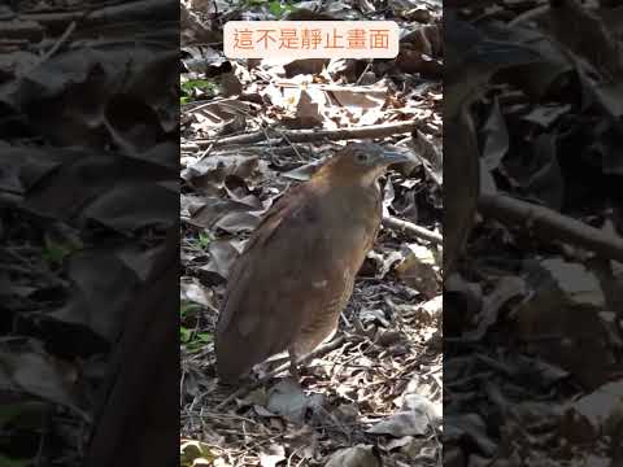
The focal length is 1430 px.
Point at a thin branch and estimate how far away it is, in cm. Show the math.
Position in the image: (312, 134)
Opposite edges: (182, 144), (415, 123)
Size in pixels = √((415 - 182)² + (144 - 123)²) = 234 px
Physical size ≈ 32.4 cm
Distance = focal length · physical size / size in pixels = 1430 · 32.4 / 234 = 198.0 cm
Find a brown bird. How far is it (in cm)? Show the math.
Position in the image: (301, 262)
Opposite edges: (223, 382), (377, 145)
Size in pixels = √((377 - 223)² + (382 - 145)²) = 283 px
Physical size ≈ 39.0 cm
Distance = focal length · physical size / size in pixels = 1430 · 39.0 / 283 = 197.1 cm
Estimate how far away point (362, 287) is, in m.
1.987
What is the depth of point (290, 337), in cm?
197.9
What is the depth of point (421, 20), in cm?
195.2
